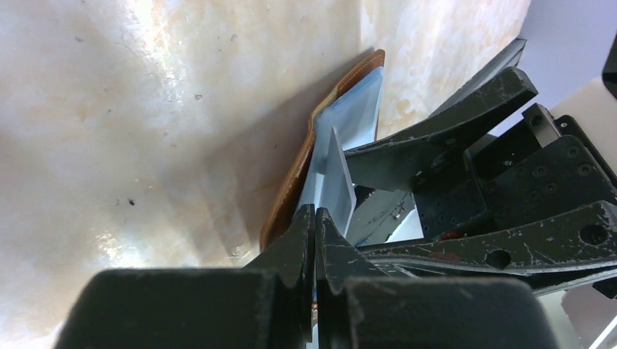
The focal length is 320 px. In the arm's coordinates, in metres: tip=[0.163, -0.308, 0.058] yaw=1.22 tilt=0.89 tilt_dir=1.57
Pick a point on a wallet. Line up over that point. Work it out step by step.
Wallet: pixel (294, 185)
Spot straight below the gripper: (250, 178)
Gap right in the picture ~ 0.017 m
Gap up in the picture ~ -0.006 m
Picture right, in the arm's axes = (cos(yaw), sin(yaw)) = (cos(1.22), sin(1.22)) = (0.344, 0.939)
Picture up, in the arm's axes = (-sin(yaw), cos(yaw)) = (-0.939, 0.344)
Move = gap right * picture right + gap up * picture up = 0.017 * (0.344, 0.939) + (-0.006) * (-0.939, 0.344) = (0.011, 0.014) m
New position = tip + move = (0.163, -0.308) + (0.011, 0.014) = (0.174, -0.294) m
Distance to move = sqrt(0.011**2 + 0.014**2) = 0.018 m
Lined up before the move (within 0.02 m)? 0.018 < 0.02, so yes
